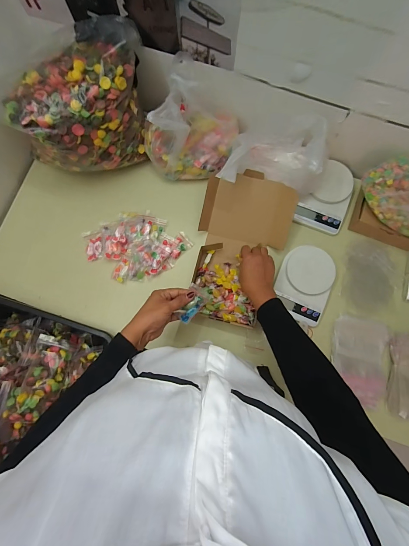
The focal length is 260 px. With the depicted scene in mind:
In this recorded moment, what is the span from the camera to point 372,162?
653mm

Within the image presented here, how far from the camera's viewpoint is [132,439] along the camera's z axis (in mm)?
221

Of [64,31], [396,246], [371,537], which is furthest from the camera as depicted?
[396,246]

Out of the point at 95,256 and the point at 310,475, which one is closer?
the point at 310,475

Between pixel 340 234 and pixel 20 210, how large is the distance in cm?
83.3

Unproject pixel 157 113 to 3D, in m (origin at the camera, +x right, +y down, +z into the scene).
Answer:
(-0.101, -0.343, 0.565)

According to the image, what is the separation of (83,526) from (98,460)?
0.042 m

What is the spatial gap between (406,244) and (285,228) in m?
0.295

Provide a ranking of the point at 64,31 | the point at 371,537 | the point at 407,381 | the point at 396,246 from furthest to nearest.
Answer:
the point at 396,246, the point at 407,381, the point at 64,31, the point at 371,537

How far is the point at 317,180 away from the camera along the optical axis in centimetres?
64.2

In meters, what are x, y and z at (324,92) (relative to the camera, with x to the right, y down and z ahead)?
(0.235, -0.354, 0.518)

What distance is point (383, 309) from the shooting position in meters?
0.632

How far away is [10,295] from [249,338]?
0.594m

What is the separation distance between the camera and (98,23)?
509 millimetres

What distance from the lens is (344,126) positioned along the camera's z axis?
632mm

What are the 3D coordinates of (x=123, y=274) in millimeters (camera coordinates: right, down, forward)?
(-201, 4, 657)

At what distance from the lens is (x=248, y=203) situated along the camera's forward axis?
0.650 m

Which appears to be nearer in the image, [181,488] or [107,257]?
[181,488]

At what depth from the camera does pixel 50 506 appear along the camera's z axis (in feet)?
0.601

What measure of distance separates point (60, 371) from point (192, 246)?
0.454 meters

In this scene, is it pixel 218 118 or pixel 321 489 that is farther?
pixel 218 118

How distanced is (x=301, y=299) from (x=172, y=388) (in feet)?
1.457

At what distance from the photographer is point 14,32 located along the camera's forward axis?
1.848 feet
